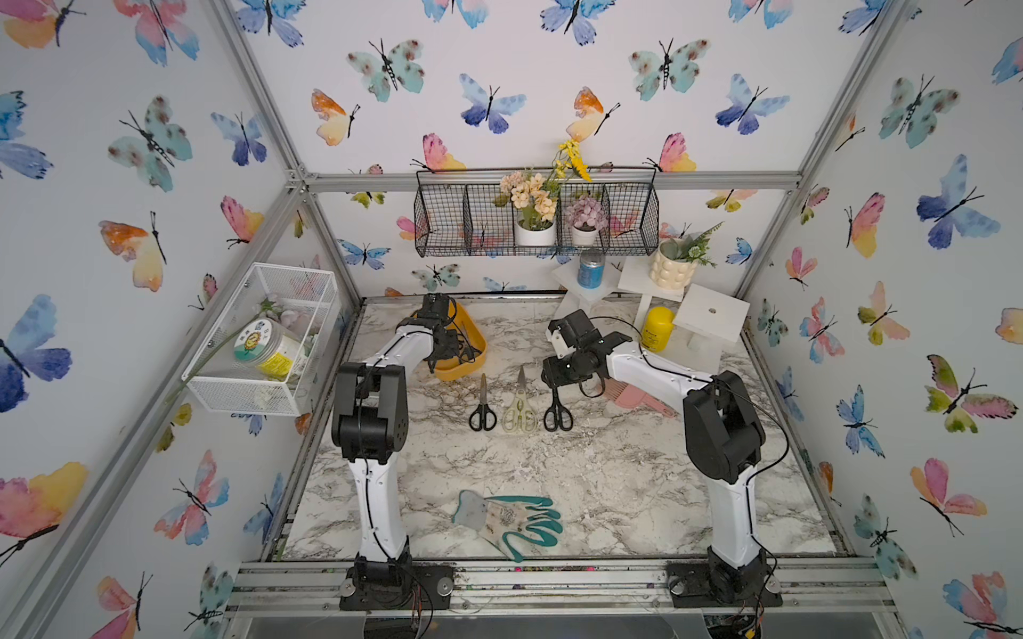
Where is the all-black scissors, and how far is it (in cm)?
(555, 417), 98.3 cm
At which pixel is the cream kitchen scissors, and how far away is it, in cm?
(520, 414), 98.3 cm
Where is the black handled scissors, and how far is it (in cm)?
(484, 416), 98.3 cm
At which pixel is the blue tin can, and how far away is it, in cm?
(592, 264), 98.6 cm
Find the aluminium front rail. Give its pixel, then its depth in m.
(259, 587), 0.765 m
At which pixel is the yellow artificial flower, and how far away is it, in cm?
(573, 148), 83.5 cm
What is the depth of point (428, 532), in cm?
82.3
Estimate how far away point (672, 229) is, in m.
1.108
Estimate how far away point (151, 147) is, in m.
0.624
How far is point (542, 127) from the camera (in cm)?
89.7
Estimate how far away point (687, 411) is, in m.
0.545
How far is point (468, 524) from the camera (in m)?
0.816
